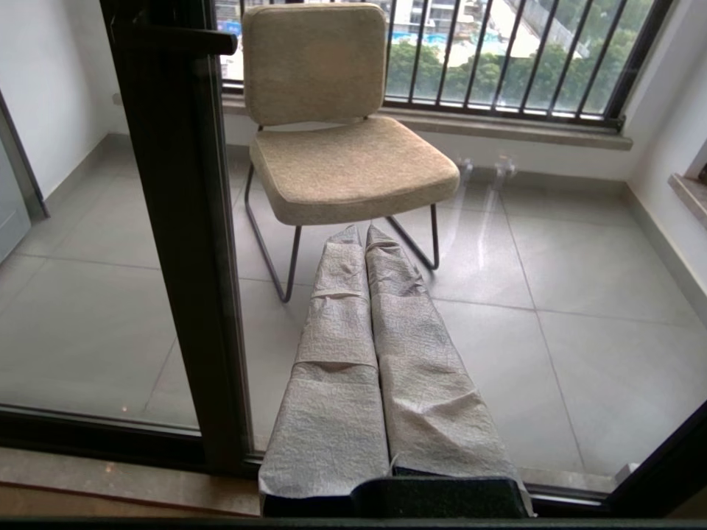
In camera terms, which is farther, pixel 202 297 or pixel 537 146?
pixel 537 146

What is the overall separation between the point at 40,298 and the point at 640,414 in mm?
1845

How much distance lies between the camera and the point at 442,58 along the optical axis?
209.7 centimetres

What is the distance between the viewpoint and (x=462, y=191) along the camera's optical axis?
83.58 inches

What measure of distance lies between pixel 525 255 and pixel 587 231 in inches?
13.32

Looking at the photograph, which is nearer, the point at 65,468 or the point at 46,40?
the point at 65,468

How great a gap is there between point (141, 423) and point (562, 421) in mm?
1102

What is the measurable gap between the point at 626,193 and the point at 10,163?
2.415 metres

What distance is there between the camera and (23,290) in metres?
1.527

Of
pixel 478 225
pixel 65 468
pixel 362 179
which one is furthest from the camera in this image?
pixel 478 225

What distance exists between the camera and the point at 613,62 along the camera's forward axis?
2.076 m

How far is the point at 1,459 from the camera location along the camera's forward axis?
108.2 centimetres

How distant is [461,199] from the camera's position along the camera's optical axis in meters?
2.081

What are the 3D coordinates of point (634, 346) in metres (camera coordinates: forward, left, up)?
(1.557, -0.878, -0.257)

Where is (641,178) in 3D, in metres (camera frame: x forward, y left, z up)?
(2.144, -1.227, 0.368)

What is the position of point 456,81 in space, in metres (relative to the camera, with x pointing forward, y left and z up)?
(2.132, -0.442, 0.790)

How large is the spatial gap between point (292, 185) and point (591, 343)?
1.050 meters

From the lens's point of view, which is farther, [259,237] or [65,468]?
[259,237]

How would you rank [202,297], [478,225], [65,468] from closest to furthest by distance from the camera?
[202,297]
[65,468]
[478,225]

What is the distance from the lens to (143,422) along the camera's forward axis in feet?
3.695

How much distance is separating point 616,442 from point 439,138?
1354 mm

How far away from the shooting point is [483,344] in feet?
4.977

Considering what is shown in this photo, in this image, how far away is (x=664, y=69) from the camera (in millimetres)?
1952
